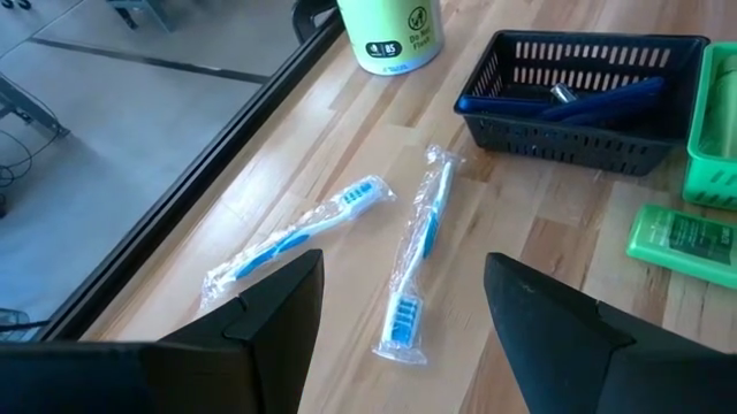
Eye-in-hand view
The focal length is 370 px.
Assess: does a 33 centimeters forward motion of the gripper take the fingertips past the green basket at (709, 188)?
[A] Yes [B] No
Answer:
A
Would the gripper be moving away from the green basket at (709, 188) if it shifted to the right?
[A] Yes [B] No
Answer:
B
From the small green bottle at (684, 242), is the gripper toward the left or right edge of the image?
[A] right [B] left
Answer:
B
